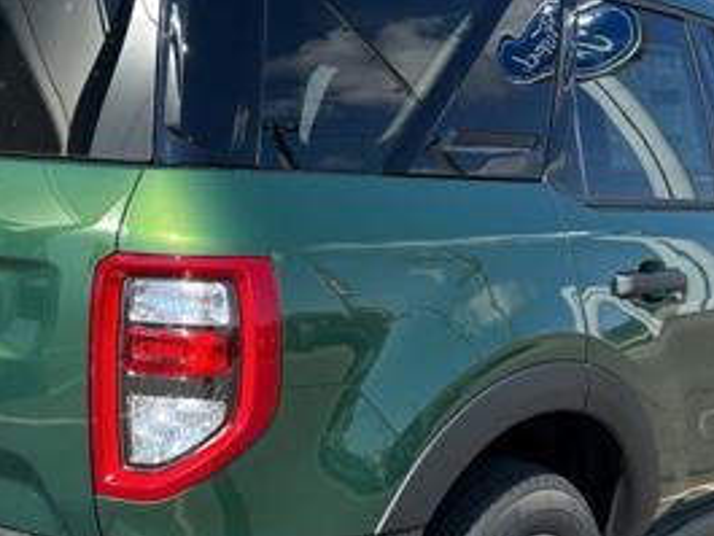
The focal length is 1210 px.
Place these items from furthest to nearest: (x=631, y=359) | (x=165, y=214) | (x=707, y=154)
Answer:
(x=707, y=154) > (x=631, y=359) > (x=165, y=214)

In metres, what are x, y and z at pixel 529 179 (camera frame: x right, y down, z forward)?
(0.37, -0.19, 2.65)

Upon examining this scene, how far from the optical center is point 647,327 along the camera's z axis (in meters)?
2.86

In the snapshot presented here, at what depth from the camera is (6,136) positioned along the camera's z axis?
2.19 m

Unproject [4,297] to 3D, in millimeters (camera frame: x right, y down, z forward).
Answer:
(-599, 51, 2039)

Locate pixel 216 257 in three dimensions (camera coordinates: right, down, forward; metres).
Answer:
(-0.22, -0.02, 1.91)

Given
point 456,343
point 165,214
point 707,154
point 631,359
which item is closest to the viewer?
point 165,214

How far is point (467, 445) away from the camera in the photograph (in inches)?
89.9

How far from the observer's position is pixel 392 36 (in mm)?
2419

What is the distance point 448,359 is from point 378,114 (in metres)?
0.50

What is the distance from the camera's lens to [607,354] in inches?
106

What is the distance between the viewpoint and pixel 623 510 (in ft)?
9.48

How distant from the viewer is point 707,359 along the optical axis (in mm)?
3104

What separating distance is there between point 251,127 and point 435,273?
0.45 metres

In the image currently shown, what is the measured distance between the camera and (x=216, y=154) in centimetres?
203

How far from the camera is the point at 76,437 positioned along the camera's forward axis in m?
1.96

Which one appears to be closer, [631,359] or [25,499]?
[25,499]

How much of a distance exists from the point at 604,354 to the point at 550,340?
9.5 inches

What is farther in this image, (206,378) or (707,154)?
(707,154)

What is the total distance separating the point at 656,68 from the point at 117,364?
1.90 metres

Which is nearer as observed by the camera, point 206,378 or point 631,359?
point 206,378

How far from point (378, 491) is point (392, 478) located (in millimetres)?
37

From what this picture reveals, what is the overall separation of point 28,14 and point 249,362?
0.82m
